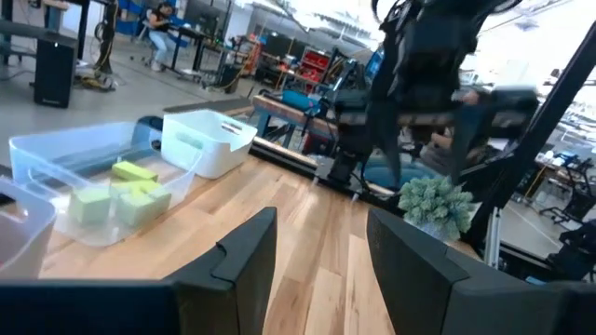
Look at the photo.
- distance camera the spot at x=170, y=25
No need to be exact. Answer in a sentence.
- The distance from the camera to the spot at x=170, y=25 is 441 cm.
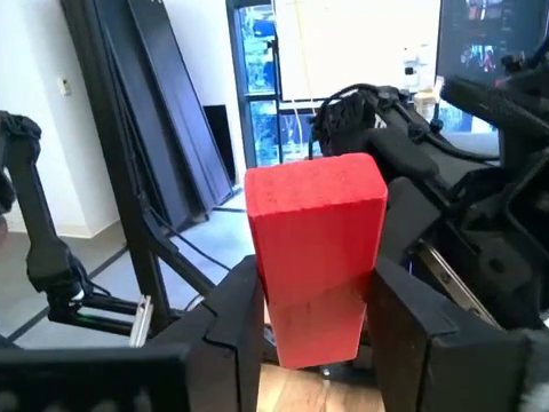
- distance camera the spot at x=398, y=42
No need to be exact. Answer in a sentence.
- The distance from the camera to the spot at x=398, y=42 is 263 cm.
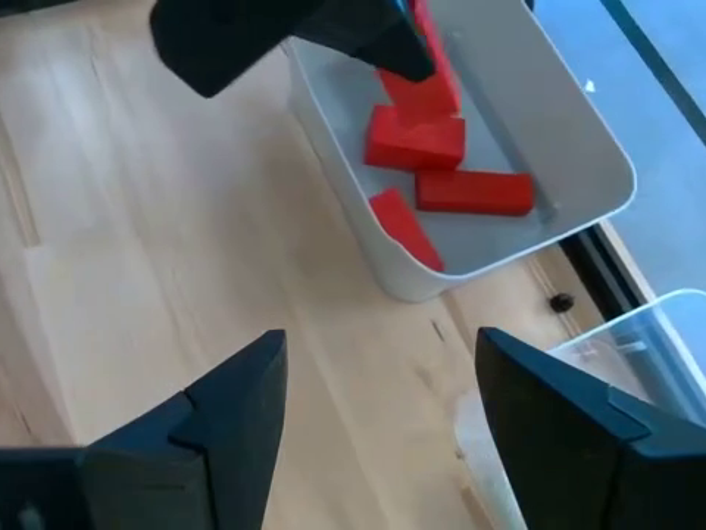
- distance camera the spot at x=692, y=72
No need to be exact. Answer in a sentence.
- The distance from the camera to the spot at x=692, y=72 is 160 cm.
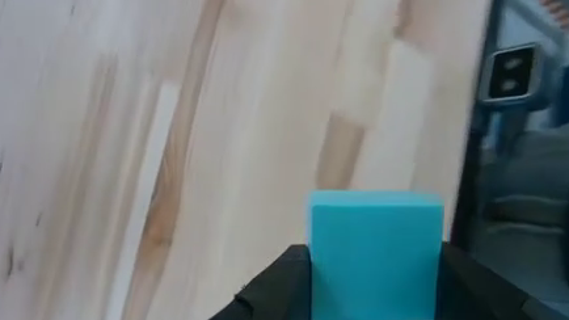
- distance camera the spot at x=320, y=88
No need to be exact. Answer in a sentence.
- The distance from the camera to the spot at x=320, y=88 is 27 cm.
